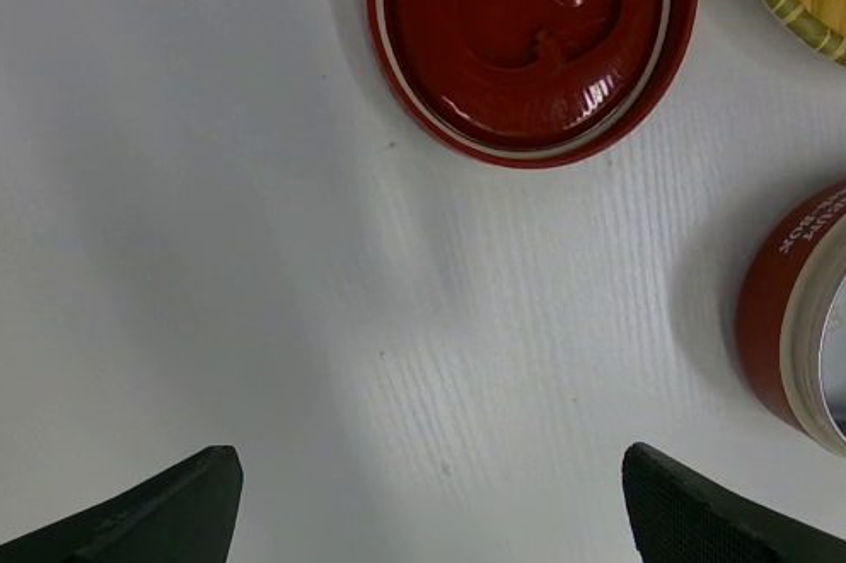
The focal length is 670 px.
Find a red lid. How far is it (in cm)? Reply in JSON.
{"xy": [527, 67], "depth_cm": 24.2}
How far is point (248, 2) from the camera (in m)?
0.232
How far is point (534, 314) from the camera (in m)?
0.277
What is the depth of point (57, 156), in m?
0.238
